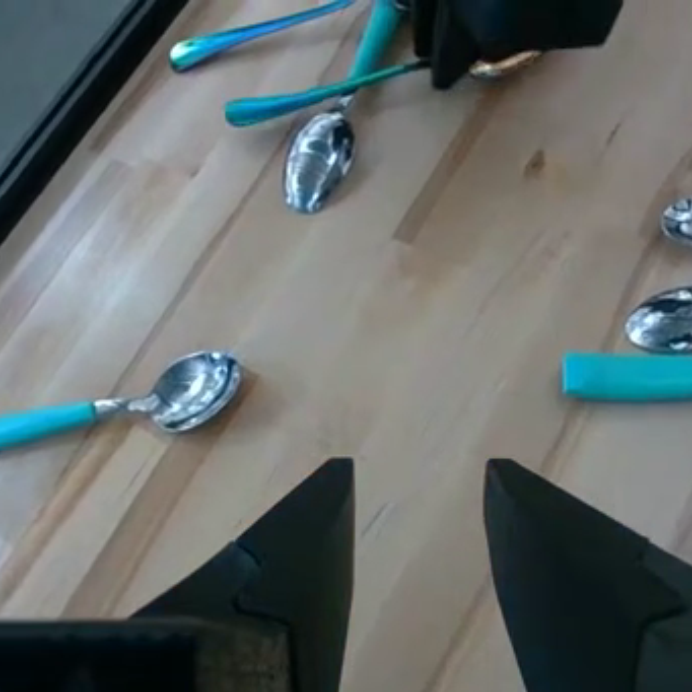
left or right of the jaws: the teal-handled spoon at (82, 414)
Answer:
left
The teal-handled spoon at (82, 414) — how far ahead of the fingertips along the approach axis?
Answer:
21.4 centimeters
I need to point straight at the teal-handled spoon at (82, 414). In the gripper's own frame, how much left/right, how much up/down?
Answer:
left 15.5 centimeters, then down 8.2 centimeters
